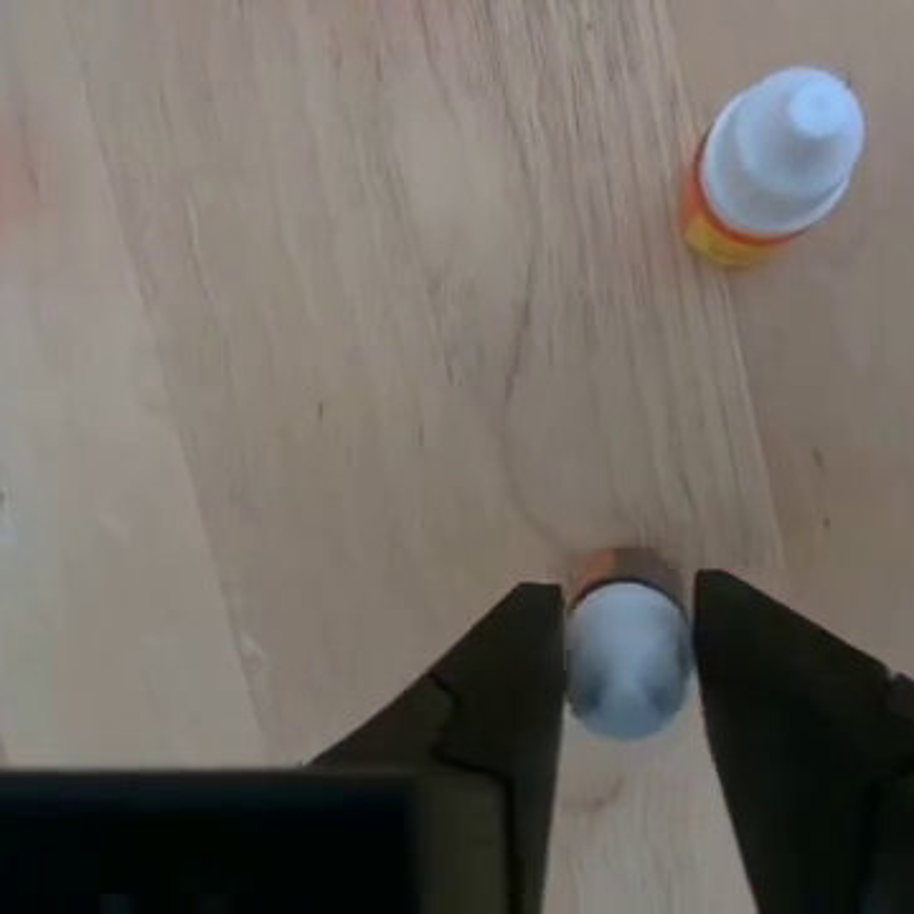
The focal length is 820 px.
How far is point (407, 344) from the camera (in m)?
0.132
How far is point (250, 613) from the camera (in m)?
0.137
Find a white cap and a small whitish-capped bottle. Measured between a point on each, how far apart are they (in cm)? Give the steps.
White cap: at (773, 161), depth ≈ 9.3 cm
Small whitish-capped bottle: at (625, 653), depth ≈ 9.9 cm
Difference across the image ≈ 6.0 cm
Depth difference = 9.9 − 9.3 = 0.6 cm
Straight-line distance = √(difference across the image² + depth difference²) = √(6.0² + 0.6²) = 6.0 cm
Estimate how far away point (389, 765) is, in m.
0.058
